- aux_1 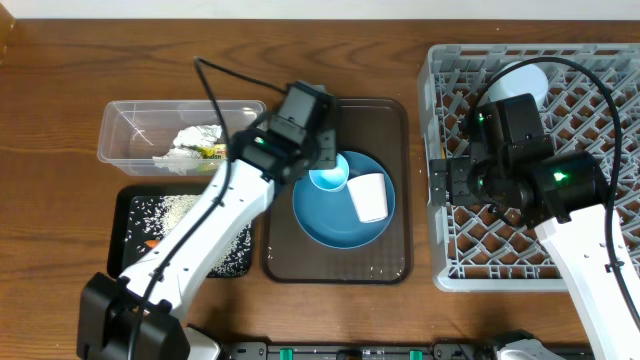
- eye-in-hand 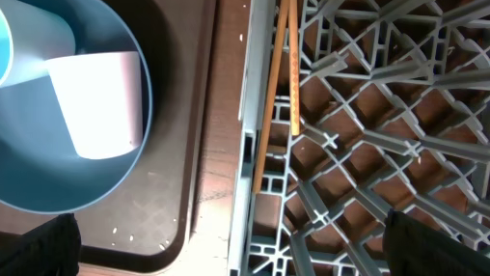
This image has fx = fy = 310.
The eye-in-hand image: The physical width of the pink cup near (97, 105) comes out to 6.5 cm.
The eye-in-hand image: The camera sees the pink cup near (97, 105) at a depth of 24.5 cm.
